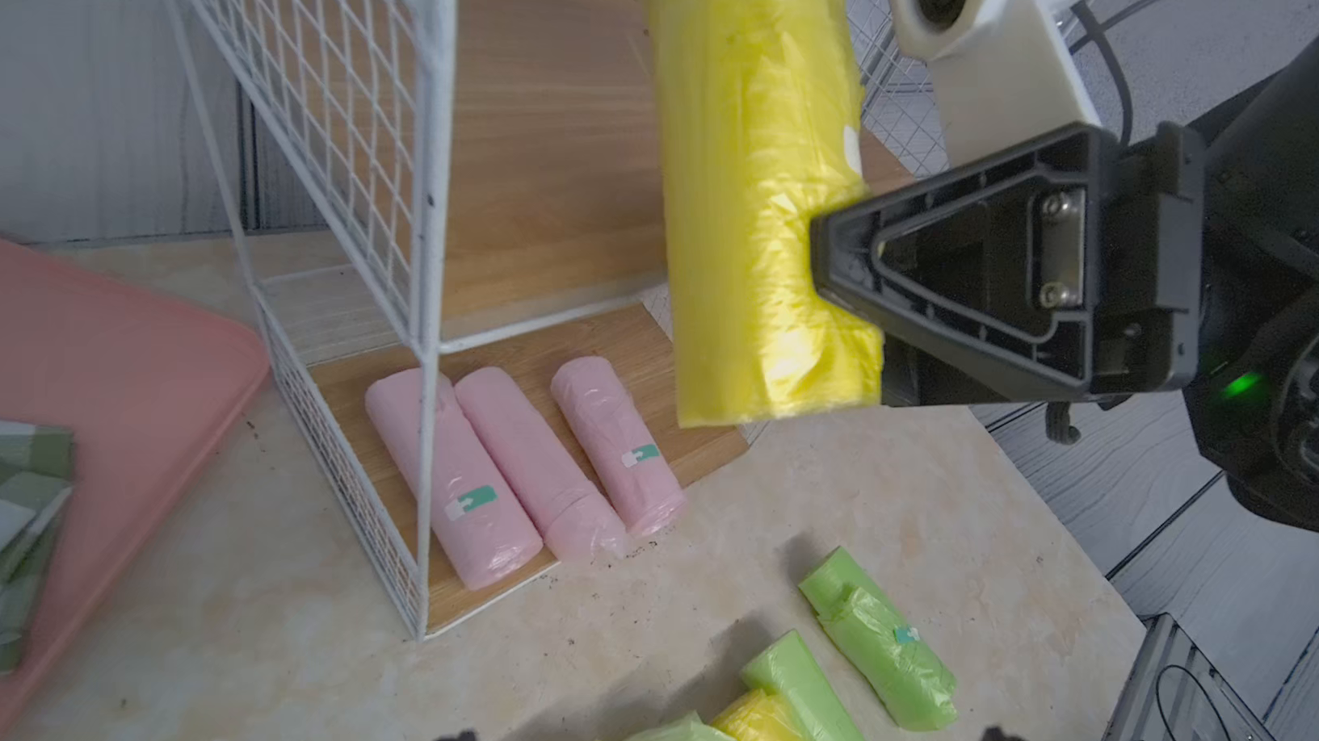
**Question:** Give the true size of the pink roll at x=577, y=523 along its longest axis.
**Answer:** The real-world length of the pink roll at x=577, y=523 comes to approximately 5.6 inches.

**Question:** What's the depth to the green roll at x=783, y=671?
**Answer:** The green roll at x=783, y=671 sits 14.4 inches from the camera.

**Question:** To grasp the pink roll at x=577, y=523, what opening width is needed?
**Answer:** The breadth of the pink roll at x=577, y=523 is about 1.5 inches.

